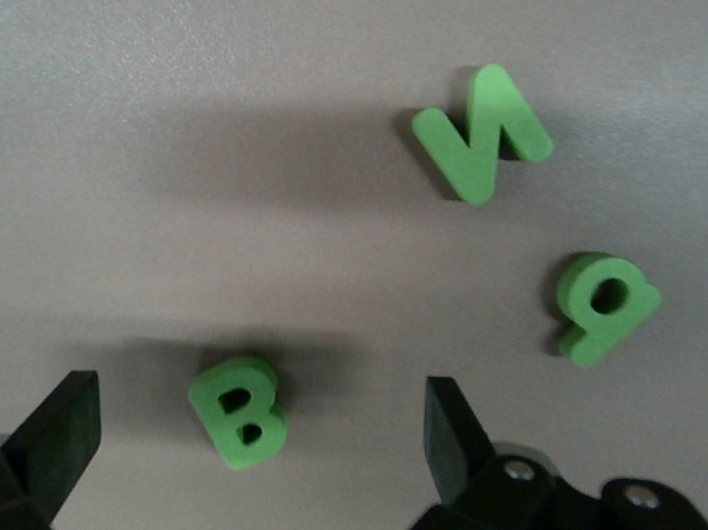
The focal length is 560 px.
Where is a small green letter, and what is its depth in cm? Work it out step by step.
Pixel: (233, 395)
Edge pixels: (221, 364), (268, 457)
Apparent size = sqrt((268 - 221)^2 + (457 - 364)^2) = 104 px
Actual size: about 3.3 cm
Depth = focal length * actual size / apparent size = 560 * 3.3 / 104 = 17.8 cm
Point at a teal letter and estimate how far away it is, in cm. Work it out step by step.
Pixel: (498, 107)
Edge pixels: (438, 166), (527, 104)
Apparent size = sqrt((527 - 438)^2 + (166 - 104)^2) = 108 px
Actual size: about 3.0 cm
Depth = focal length * actual size / apparent size = 560 * 3.0 / 108 = 15.6 cm
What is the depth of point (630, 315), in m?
0.164
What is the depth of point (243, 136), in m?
0.163
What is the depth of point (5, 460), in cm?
11.1
